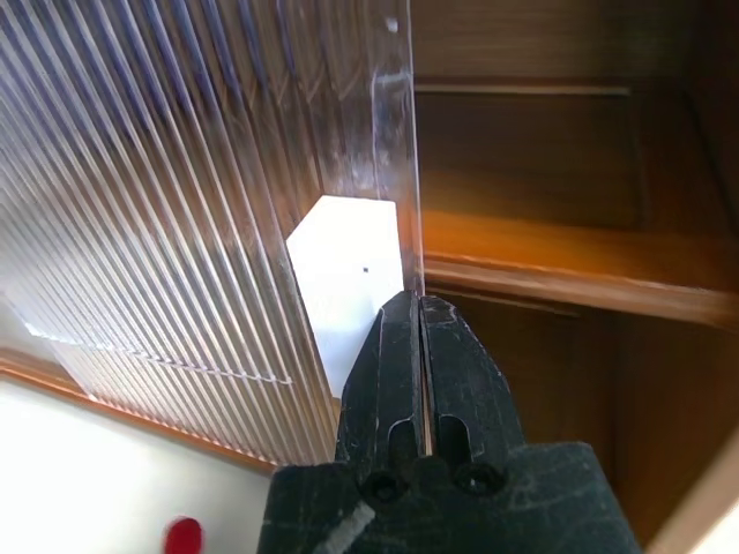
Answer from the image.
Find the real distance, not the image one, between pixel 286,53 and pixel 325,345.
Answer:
7.8 cm.
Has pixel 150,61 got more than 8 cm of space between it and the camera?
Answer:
Yes.
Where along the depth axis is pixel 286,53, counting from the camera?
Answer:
10.9 cm.
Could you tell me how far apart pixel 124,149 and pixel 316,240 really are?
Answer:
8.7 cm.
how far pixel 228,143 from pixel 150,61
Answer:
3.2 cm.
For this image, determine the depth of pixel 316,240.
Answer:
11.7 cm.
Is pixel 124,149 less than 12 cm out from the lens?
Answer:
No.
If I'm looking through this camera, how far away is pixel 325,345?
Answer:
13.1 cm.
